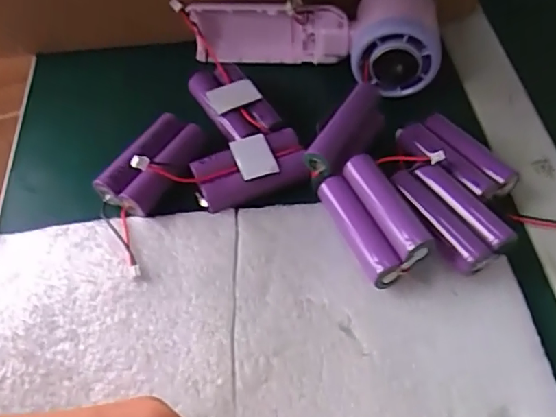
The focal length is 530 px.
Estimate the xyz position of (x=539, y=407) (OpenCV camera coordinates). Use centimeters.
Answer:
(11.7, 8.9, 23.1)

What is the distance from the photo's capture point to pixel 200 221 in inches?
11.57

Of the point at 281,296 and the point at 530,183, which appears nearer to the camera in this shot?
the point at 281,296

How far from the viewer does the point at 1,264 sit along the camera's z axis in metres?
0.287

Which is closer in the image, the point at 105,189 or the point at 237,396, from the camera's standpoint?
the point at 237,396

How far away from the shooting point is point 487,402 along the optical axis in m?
0.232

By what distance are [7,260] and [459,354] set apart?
0.238 m

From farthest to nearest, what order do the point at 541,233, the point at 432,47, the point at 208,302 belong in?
the point at 432,47 → the point at 541,233 → the point at 208,302

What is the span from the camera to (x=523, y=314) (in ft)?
0.832

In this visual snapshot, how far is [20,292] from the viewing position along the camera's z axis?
0.273 metres

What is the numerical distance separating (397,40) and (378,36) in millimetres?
12

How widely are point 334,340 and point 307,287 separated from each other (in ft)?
0.100

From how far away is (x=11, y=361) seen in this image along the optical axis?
25.0cm

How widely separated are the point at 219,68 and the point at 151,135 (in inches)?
2.70

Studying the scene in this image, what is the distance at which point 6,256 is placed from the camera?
290 millimetres

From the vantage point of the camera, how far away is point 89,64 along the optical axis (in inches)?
14.88

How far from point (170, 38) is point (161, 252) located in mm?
192

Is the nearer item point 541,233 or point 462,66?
point 541,233

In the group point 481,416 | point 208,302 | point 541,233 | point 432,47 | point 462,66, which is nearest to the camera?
point 481,416

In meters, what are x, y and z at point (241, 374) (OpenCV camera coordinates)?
(-0.017, 0.076, 0.242)

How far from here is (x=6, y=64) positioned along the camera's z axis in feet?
2.456

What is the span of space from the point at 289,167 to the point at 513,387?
159mm

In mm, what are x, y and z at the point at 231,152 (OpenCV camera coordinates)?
(-27, -32, 307)
